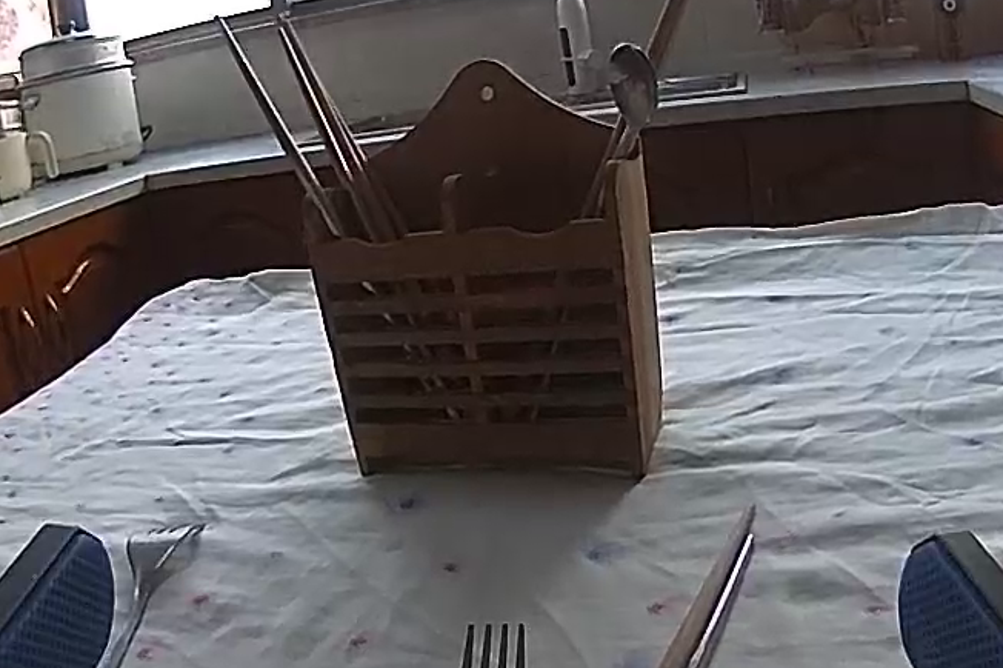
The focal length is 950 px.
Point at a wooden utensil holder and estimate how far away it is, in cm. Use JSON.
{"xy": [500, 350], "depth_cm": 42.0}
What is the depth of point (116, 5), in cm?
239.7
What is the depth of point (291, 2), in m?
2.25
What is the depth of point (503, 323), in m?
0.42
